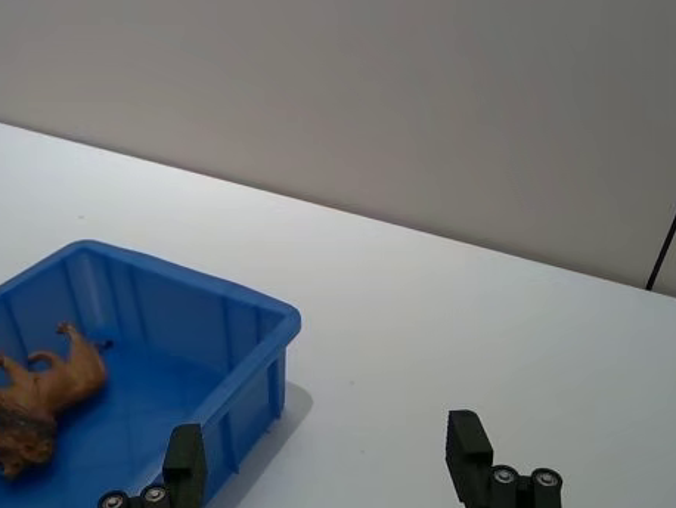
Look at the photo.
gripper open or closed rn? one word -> Open
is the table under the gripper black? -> No, the table surface is white.
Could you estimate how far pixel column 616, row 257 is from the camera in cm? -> 49.5 cm
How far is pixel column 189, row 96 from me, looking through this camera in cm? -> 61.0 cm
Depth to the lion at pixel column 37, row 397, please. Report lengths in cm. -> 31.8 cm
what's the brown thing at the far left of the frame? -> It's a toy lion lying on its side.
